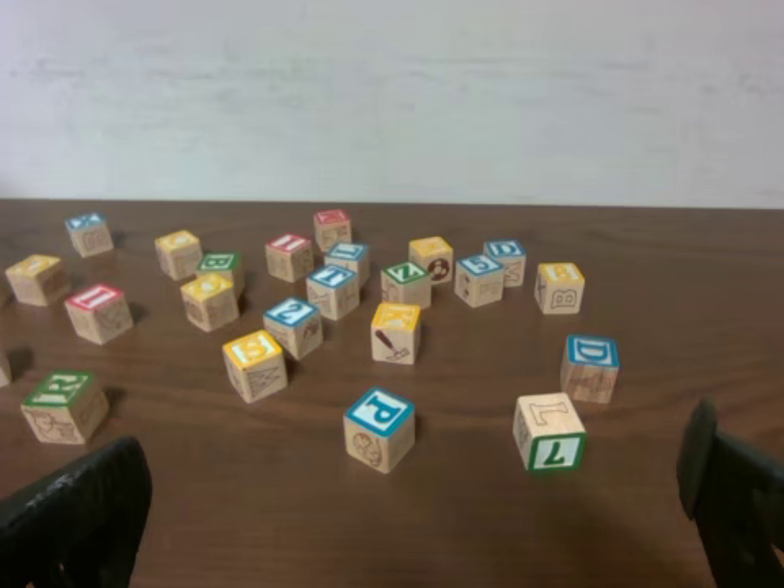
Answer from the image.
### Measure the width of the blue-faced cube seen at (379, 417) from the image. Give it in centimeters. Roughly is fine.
Around 4 centimeters, I'd say.

